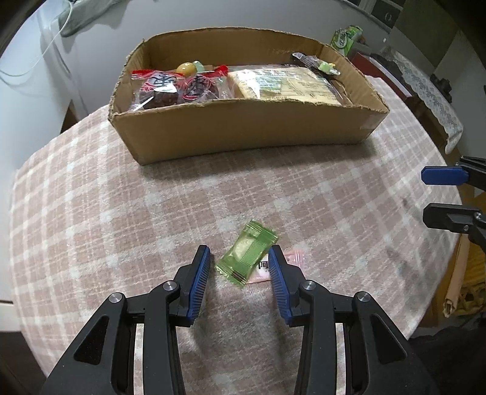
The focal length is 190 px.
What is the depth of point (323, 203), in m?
0.152
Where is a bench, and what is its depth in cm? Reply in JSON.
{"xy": [121, 197], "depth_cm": 13.6}
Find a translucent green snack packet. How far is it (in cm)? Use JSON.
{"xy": [247, 253], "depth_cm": 12.7}
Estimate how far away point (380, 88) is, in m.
0.271
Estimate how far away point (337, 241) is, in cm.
13.9
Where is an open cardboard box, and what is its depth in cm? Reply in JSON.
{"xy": [243, 128], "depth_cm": 12.8}
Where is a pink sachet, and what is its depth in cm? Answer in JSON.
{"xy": [261, 274], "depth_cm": 12.3}
